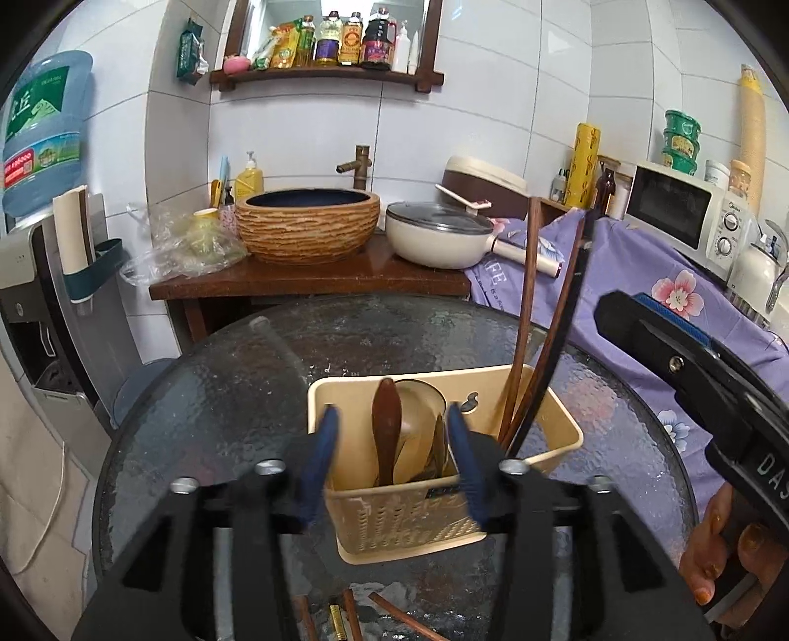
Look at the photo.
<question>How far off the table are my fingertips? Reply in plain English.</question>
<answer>The fingertips are 17.0 cm off the table.</answer>
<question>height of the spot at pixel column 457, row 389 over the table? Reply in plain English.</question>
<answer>Measured up from the table, the spot at pixel column 457, row 389 is at 14.3 cm.</answer>
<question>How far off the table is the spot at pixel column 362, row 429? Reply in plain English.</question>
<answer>Measured up from the table, the spot at pixel column 362, row 429 is at 12.4 cm.</answer>
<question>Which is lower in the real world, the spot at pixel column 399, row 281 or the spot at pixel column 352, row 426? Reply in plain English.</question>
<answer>The one that's lower is the spot at pixel column 399, row 281.</answer>
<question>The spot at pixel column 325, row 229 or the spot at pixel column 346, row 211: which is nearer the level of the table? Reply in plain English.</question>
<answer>Of the spot at pixel column 325, row 229 and the spot at pixel column 346, row 211, the spot at pixel column 325, row 229 is lower.</answer>
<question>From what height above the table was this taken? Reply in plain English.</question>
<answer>The lens's height over the table is 27.0 cm.</answer>
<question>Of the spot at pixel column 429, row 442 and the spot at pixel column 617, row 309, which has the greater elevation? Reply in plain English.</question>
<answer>Of the spot at pixel column 429, row 442 and the spot at pixel column 617, row 309, the spot at pixel column 617, row 309 is higher.</answer>
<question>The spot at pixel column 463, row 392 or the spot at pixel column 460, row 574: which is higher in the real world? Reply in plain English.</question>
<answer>Of the spot at pixel column 463, row 392 and the spot at pixel column 460, row 574, the spot at pixel column 463, row 392 is higher.</answer>
